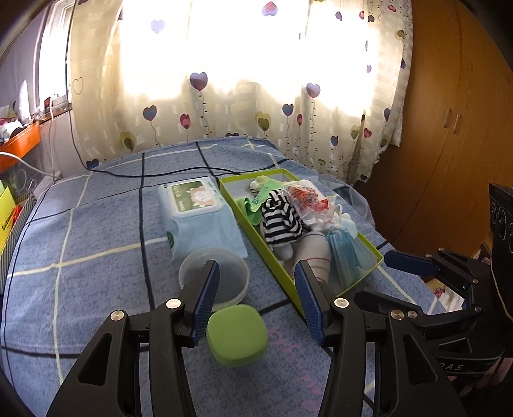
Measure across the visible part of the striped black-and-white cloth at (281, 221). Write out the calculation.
Real span ~ 7.0 cm
Edges: (278, 191), (284, 243)
Span in pixels = sqrt((284 - 278)**2 + (243 - 191)**2) = 52 px
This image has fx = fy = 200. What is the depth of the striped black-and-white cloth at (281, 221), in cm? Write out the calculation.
Distance from the camera = focal length * real span / span in pixels = 200 * 7.0 / 52 = 26.9 cm
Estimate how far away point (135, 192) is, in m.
0.353
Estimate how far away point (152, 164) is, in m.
0.455
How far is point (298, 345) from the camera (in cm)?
18.2
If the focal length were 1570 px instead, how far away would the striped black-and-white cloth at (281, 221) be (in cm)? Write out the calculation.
Distance from the camera = focal length * real span / span in pixels = 1570 * 7.0 / 52 = 211.3 cm
